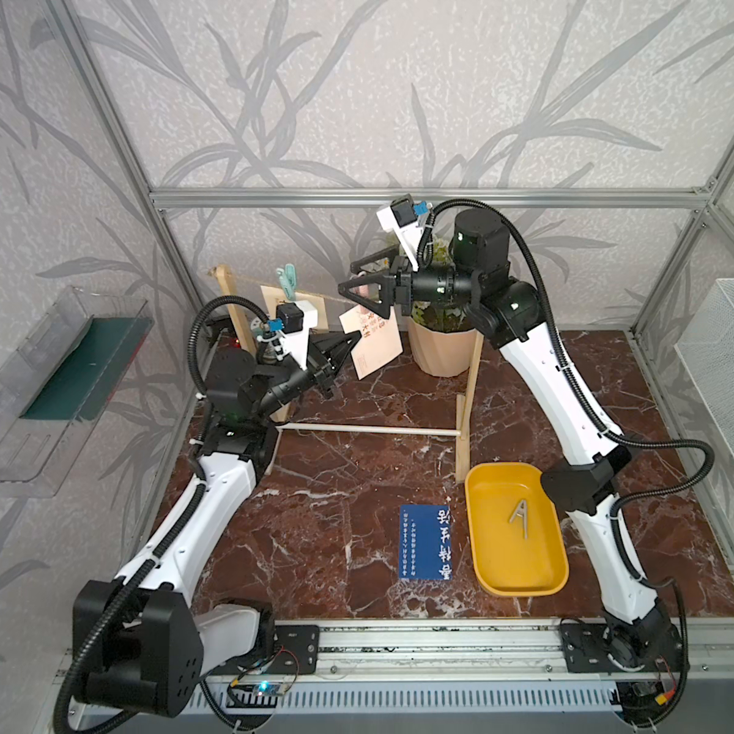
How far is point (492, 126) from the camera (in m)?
0.88
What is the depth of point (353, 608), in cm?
79.3
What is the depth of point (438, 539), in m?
0.87
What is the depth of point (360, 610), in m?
0.79
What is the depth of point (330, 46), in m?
0.77
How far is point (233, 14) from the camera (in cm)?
73.4
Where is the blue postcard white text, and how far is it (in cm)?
(425, 531), 87.9 cm
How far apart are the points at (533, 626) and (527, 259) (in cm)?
62.7
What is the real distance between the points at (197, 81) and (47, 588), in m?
0.90
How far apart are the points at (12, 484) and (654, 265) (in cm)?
129.8
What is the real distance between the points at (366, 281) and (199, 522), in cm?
34.4
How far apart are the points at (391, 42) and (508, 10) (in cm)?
19.7
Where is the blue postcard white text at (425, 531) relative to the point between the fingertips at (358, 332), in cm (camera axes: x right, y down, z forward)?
11.2, 37.3, 19.0
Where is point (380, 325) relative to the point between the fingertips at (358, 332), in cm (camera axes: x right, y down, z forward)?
3.4, -1.3, 2.1
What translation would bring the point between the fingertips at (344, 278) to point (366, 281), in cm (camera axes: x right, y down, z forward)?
3.5, 1.4, -5.2
